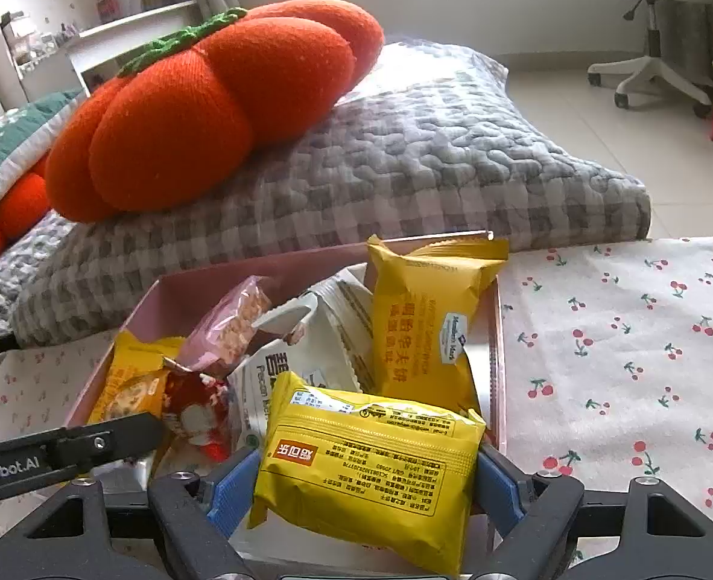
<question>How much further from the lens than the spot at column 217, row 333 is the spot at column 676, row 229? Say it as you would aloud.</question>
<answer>fifty-four centimetres</answer>
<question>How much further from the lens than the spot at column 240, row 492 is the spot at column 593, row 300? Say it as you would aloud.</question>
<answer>fifteen centimetres</answer>
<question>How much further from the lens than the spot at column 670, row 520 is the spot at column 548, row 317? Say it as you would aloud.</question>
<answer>nineteen centimetres</answer>
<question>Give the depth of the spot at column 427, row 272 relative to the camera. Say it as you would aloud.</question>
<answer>twenty-one centimetres</answer>
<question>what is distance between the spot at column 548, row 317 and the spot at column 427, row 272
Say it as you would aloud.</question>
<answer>ten centimetres</answer>
